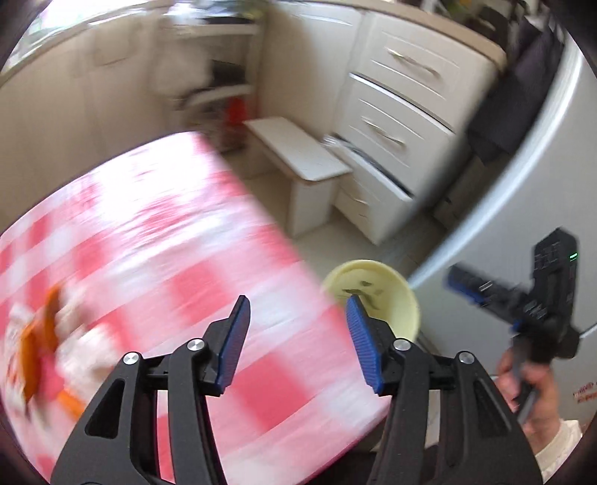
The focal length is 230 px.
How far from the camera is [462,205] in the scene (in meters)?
0.910

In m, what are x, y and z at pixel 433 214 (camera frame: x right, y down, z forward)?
(0.725, -0.149, 1.055)

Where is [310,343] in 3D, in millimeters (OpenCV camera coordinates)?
(13, 91, 194)

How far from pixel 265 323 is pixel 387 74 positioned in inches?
24.75

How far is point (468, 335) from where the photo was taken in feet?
1.441

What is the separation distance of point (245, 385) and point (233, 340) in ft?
0.373

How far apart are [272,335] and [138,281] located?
0.492ft

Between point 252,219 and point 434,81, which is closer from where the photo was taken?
point 252,219

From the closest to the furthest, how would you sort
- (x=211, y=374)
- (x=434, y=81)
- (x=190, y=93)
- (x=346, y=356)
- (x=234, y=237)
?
1. (x=211, y=374)
2. (x=346, y=356)
3. (x=234, y=237)
4. (x=434, y=81)
5. (x=190, y=93)

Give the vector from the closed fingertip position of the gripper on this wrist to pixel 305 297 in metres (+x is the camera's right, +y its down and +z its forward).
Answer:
(0.009, 0.018, 0.090)

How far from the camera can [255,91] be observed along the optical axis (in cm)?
86.4

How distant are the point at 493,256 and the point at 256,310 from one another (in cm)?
45.1

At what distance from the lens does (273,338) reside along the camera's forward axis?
192 mm

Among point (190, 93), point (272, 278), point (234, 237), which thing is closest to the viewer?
point (272, 278)

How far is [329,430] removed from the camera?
0.478ft

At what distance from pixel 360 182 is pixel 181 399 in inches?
27.64

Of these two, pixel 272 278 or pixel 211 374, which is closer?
pixel 211 374

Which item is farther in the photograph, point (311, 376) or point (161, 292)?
point (161, 292)

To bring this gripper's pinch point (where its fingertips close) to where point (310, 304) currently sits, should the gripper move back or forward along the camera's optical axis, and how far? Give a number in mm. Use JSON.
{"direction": "forward", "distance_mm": 86}

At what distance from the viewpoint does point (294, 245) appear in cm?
77.8

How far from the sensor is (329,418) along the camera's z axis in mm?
153

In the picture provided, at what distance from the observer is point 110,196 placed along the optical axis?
0.249m

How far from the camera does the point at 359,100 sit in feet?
1.844

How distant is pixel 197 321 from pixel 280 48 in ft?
3.079

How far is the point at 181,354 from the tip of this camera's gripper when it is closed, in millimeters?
76

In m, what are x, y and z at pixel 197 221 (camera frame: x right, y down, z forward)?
(-0.116, -0.025, 0.253)

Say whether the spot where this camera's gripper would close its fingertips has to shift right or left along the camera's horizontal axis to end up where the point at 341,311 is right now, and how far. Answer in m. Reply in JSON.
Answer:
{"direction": "right", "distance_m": 0.045}
